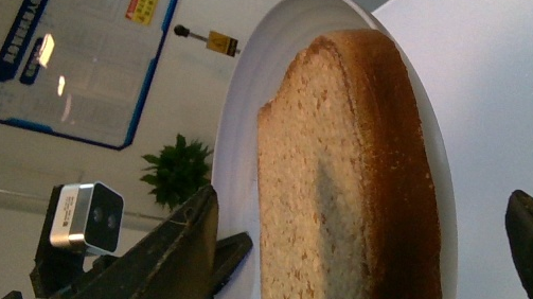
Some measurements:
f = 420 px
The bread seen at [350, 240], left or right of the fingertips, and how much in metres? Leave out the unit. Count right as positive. -0.002
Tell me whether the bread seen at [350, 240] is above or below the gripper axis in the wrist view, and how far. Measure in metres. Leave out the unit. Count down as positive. 0.015
